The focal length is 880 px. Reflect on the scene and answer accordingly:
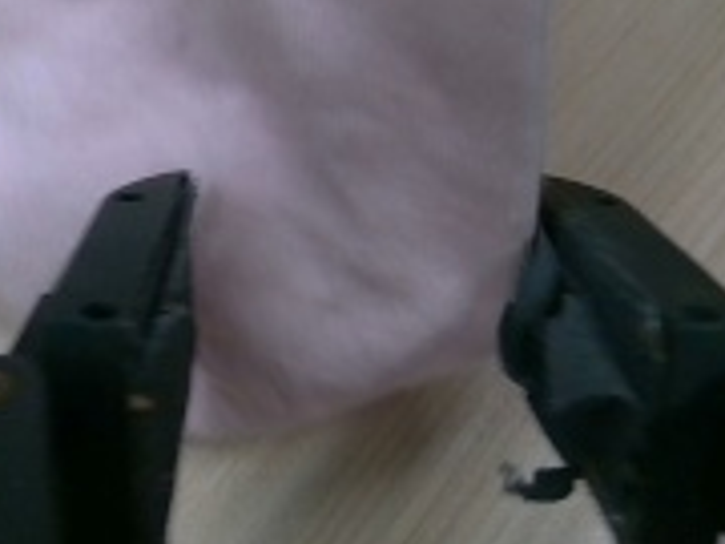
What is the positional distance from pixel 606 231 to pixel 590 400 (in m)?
0.016

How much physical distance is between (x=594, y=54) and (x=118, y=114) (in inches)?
3.60

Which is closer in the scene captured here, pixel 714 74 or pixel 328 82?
pixel 328 82

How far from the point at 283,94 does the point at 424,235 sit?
0.067 feet

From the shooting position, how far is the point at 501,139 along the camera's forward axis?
0.284 feet

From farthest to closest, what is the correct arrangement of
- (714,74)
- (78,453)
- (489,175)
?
(714,74), (489,175), (78,453)

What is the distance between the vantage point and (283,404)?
10.6 centimetres

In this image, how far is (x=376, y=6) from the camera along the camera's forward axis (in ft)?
0.260

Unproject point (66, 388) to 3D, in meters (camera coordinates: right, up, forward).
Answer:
(-0.022, -0.009, 0.064)

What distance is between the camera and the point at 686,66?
0.153 metres

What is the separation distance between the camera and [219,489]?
131 millimetres

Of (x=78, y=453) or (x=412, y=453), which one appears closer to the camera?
(x=78, y=453)

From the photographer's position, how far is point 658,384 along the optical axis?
2.71 inches

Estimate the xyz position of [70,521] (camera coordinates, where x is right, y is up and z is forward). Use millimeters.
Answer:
(-23, -19, 67)

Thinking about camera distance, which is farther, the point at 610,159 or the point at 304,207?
the point at 610,159

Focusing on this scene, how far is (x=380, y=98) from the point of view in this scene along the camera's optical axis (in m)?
0.084

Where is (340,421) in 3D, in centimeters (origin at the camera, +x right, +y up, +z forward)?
(-0.4, -2.2, 13.4)

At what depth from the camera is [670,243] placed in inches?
3.17

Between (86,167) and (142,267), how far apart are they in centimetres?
3.2

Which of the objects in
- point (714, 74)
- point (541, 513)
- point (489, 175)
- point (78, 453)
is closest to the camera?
point (78, 453)

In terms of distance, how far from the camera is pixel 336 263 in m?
0.094
